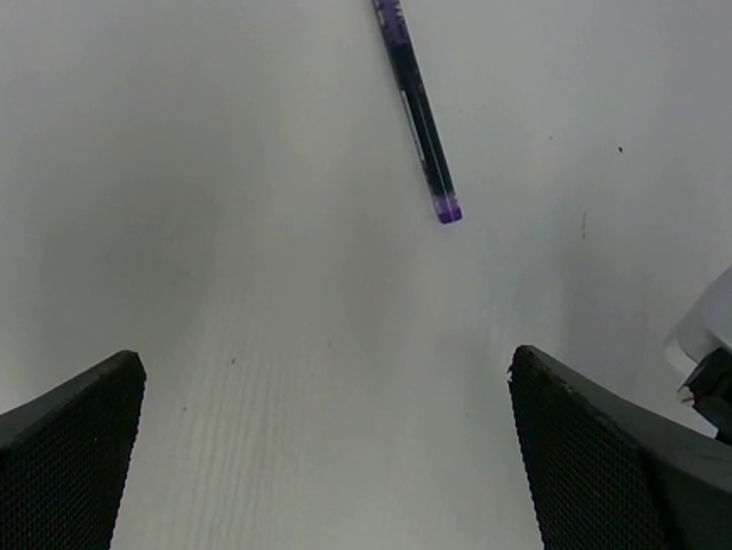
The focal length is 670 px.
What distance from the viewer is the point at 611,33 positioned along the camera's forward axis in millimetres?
333

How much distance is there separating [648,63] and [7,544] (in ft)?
1.161

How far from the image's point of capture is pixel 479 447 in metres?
0.297

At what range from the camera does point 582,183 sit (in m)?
0.325

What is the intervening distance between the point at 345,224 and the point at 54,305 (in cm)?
11.2

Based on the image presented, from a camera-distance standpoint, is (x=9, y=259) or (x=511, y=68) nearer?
(x=9, y=259)

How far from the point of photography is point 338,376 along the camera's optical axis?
265 mm

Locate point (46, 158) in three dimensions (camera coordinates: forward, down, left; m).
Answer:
(0.214, -0.039, 0.106)

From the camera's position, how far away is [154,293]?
0.758ft

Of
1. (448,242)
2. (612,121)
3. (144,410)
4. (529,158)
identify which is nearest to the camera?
(144,410)

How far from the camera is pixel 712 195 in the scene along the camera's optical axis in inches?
14.51

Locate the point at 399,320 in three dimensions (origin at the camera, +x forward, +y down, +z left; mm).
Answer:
(278, 19, -14)

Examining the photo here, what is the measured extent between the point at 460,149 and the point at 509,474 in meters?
0.148

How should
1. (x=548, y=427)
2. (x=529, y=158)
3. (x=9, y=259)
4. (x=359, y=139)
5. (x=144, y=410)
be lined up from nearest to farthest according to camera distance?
(x=548, y=427), (x=9, y=259), (x=144, y=410), (x=359, y=139), (x=529, y=158)

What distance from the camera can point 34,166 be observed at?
21.2 cm

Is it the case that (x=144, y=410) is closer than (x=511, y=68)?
Yes

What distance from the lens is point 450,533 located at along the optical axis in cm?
29.0

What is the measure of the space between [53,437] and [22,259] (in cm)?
13.2

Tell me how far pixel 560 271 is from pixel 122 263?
19.9 cm

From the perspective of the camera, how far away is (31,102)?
21.2cm

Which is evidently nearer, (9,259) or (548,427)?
(548,427)

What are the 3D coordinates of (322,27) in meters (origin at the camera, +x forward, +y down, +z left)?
(0.260, -0.097, 0.017)
